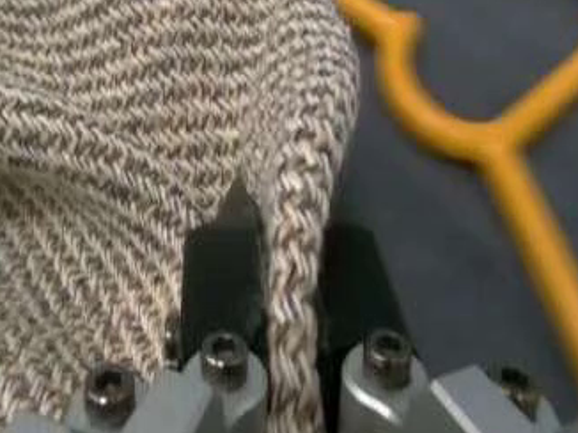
Tell me which of the spot at pixel (504, 102) and the spot at pixel (119, 226) sits nearer to the lens.
[A] the spot at pixel (119, 226)
[B] the spot at pixel (504, 102)
Answer: [A]
What is the true 3D distance from the spot at pixel (119, 226) to the spot at pixel (116, 173)?
Answer: 1.0 centimeters
Which one is more in the foreground, the spot at pixel (139, 11) or the spot at pixel (4, 336)?
[A] the spot at pixel (139, 11)
[B] the spot at pixel (4, 336)
Answer: [B]
Estimate the real-world distance between the spot at pixel (444, 47) and the spot at pixel (123, 212).
[A] 3.1 centimeters
[B] 9.8 centimeters
[C] 5.5 centimeters
[D] 17.3 centimeters
Answer: [D]
Do you think the spot at pixel (444, 47) or the spot at pixel (116, 173) is closer to the camera?
[A] the spot at pixel (116, 173)
[B] the spot at pixel (444, 47)
Answer: [A]
Please determine how far apart the spot at pixel (4, 336) and the spot at pixel (139, 11) are.
[A] 12.0 centimeters
[B] 7.3 centimeters
[C] 19.8 centimeters
[D] 4.4 centimeters
Answer: [B]
